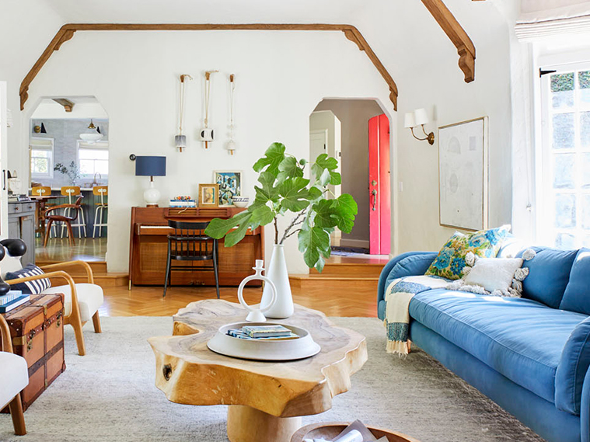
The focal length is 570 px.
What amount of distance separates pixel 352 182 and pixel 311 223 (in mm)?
7006

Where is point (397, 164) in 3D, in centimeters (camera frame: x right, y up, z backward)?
(121, 69, -716)

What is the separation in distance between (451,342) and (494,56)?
2.76 m

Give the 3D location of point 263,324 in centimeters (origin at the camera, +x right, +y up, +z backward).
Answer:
(-14, -43, -241)

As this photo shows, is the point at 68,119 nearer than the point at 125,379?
No

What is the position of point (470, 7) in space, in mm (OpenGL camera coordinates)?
(1425, 1769, -4915)

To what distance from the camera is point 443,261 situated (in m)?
4.05

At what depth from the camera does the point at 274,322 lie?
2537 mm

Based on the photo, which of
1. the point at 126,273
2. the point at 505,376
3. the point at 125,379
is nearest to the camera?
the point at 505,376

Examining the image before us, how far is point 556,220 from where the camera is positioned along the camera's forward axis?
15.3 feet

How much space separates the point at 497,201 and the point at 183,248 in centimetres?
302

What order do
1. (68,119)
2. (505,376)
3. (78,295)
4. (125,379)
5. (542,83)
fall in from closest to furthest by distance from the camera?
1. (505,376)
2. (125,379)
3. (78,295)
4. (542,83)
5. (68,119)

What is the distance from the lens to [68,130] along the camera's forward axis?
38.3 ft

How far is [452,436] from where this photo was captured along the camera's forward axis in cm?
261

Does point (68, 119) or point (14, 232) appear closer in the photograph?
point (14, 232)

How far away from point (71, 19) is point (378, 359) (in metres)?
5.08

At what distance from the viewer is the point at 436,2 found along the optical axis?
17.1 ft

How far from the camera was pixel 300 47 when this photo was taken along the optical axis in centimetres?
693

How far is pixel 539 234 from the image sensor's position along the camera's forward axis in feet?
15.3

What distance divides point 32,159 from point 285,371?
11163mm

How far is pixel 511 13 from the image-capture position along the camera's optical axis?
15.2ft

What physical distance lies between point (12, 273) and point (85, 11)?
361 centimetres
